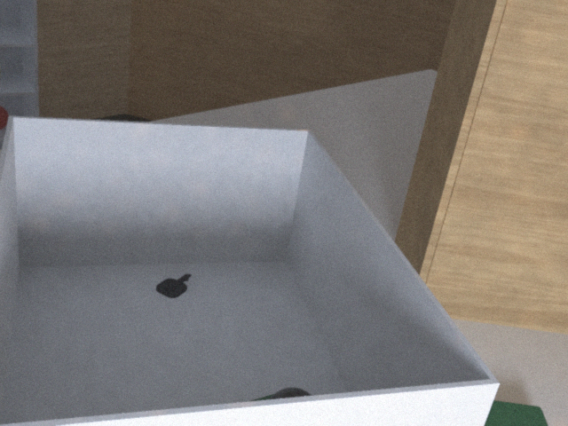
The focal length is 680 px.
Query: Tell which is farther away: pixel <295, 119> or the key at <173, 287>.
Result: pixel <295, 119>
Query: 20 inches: is pixel <272, 327> farther than that from the camera? Yes or no?
Result: yes
Query: What's the range from the camera to pixel <67, 375>?
Result: 23.6 inches
Query: How far back from pixel <439, 168> is pixel <433, 4> along the optical axis?
Result: 75.1 inches
Query: Could you tell me how far apart the key at <173, 287> and pixel <439, 168> really are?
Result: 12.2 inches
Query: Estimate the real-world distance between pixel <433, 4> and pixel <67, 375>.
Result: 93.3 inches
